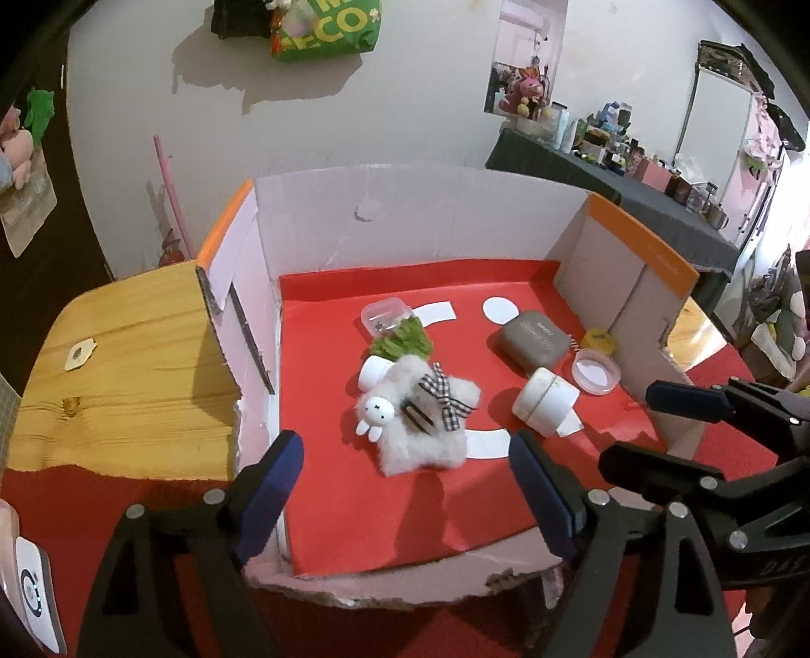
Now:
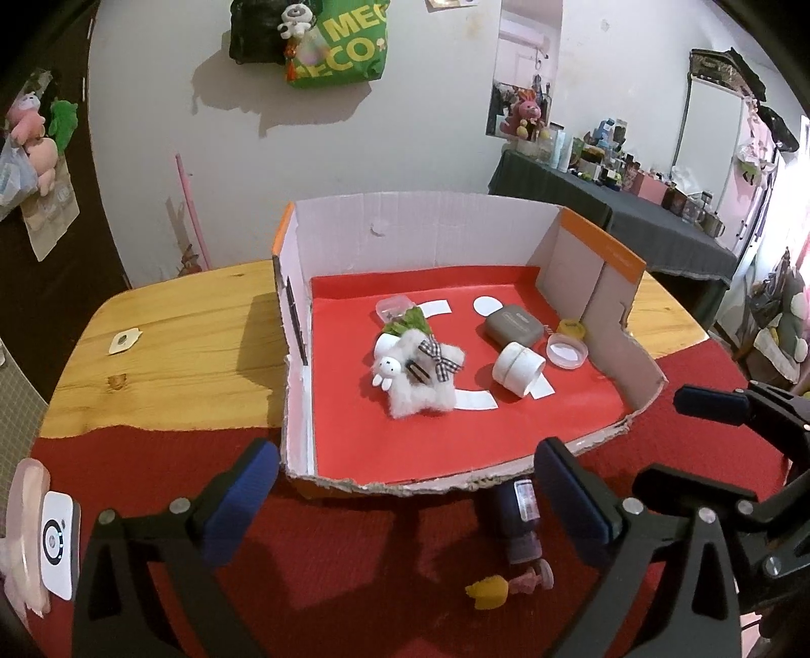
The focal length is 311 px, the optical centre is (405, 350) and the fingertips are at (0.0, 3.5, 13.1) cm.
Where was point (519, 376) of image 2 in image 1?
[548, 414]
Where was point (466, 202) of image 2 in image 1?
[476, 179]
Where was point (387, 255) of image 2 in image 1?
[377, 246]
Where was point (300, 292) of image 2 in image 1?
[264, 296]
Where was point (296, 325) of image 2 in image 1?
[253, 350]
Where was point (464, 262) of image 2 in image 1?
[471, 255]
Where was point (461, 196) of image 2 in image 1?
[471, 172]
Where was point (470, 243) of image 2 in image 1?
[479, 231]
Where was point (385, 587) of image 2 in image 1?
out of view
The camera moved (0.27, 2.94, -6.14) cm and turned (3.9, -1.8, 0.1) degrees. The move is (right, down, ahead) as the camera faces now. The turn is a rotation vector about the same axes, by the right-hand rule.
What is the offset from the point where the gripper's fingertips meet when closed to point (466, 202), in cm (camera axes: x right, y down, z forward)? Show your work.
Match in image 1: (476, 179)
Lens distortion: too large to triangulate
Depth by eye ~ 27.2 cm
Right of the camera ~ 5.8 cm
Down from the camera ~ -14.3 cm
Offset = (right, down, depth) - fingertips = (5.8, -14.3, 27.2) - (0.0, 3.5, 13.1) = (5.8, -17.8, 14.1) cm
Would the fingertips close on that exact spot? no
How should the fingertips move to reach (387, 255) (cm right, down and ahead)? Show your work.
Match in image 1: (377, 246)
Lens distortion: small
With the camera's turn undone = (377, 246) rotated by (-3.9, 1.8, -0.1) degrees = (387, 269)
Shift in y = 269 - 255 = 14 px
Pixels from centre = 269 - 350 = -81 px
Depth = (focal length * move down - pixels from centre * move ahead) / shift = (311 * 2.94 - (-81) * (-6.14)) / 14 = (914.34 - 497.34) / 14 = 417 / 14 = 29.8 cm
Right of the camera ~ -1.8 cm
Down from the camera ~ -9.4 cm
Offset = (right, down, depth) - fingertips = (-1.8, -9.4, 29.8) - (0.0, 3.5, 13.1) = (-1.8, -12.9, 16.7) cm
Would the fingertips close on that exact spot? no
